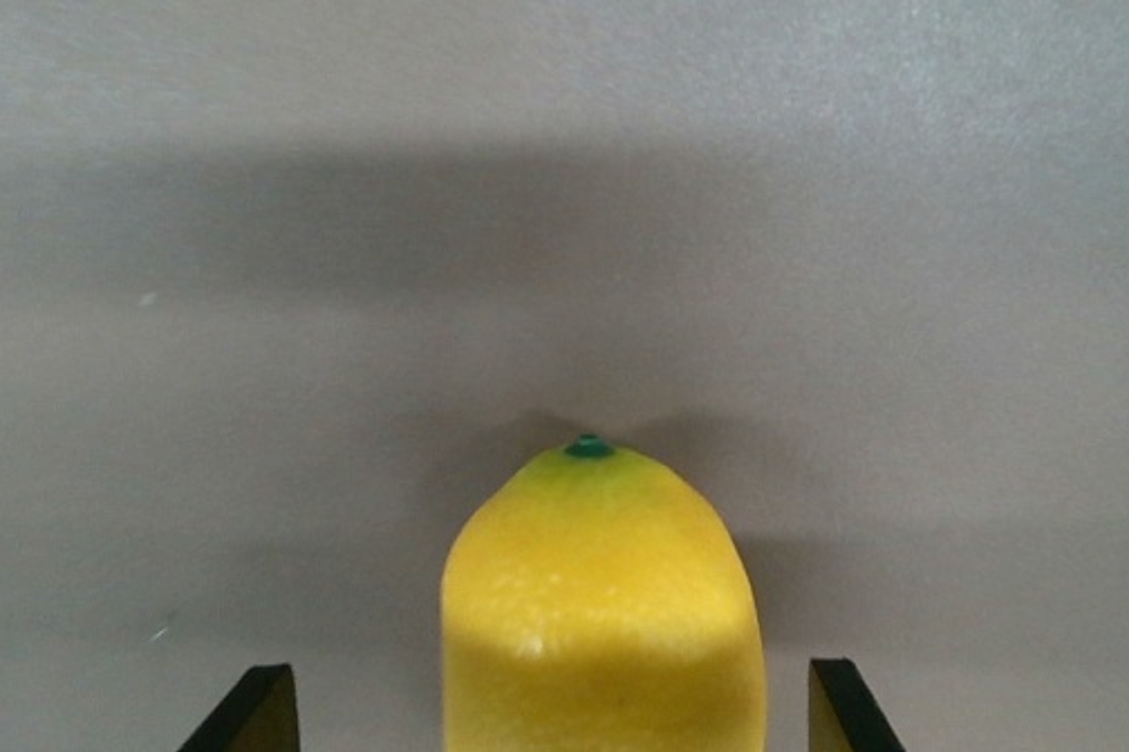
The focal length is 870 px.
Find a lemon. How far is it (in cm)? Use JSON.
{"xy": [601, 692], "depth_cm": 14.0}
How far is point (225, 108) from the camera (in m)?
0.177
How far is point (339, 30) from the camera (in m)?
0.172
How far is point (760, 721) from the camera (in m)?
0.157
